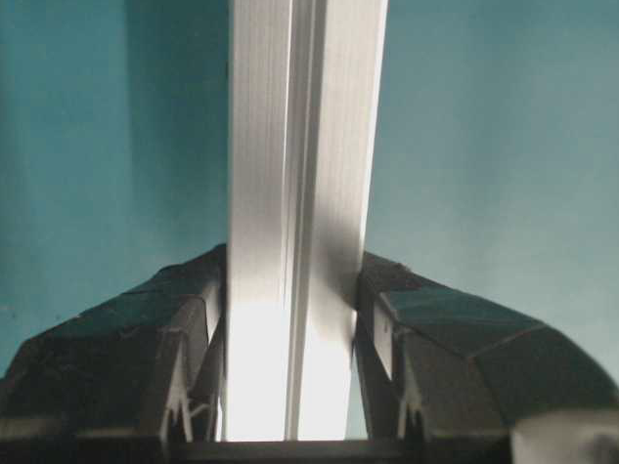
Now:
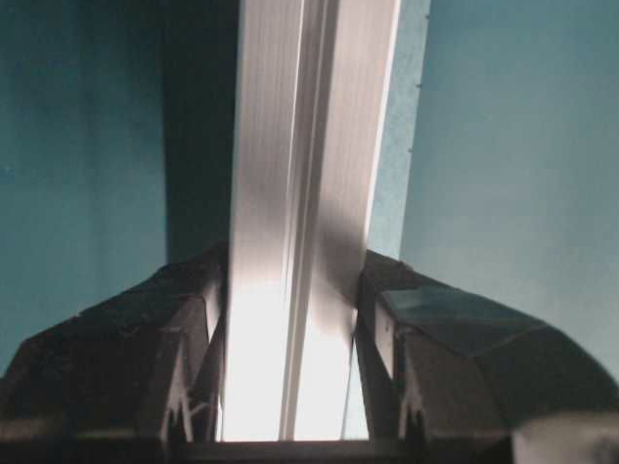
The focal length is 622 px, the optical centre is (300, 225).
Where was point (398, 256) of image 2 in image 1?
hidden
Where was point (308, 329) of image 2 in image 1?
moved
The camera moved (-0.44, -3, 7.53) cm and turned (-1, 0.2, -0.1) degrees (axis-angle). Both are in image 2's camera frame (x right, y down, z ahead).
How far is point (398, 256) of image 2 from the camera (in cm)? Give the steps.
Same point in image 1: hidden, so can't triangulate
Depth by eye ≈ 21.4 cm
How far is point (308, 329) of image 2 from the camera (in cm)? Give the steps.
Same point in image 1: it moved, so can't triangulate
Depth by eye ≈ 14.0 cm
